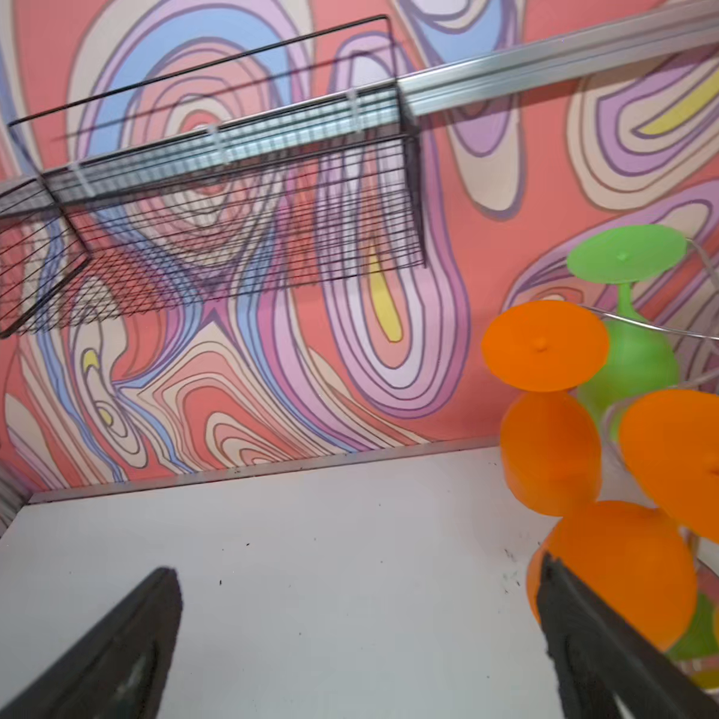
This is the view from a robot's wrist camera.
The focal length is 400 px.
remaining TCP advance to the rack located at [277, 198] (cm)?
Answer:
About 43cm, forward only.
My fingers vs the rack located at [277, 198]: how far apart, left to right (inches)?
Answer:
My estimate is 3in to the left.
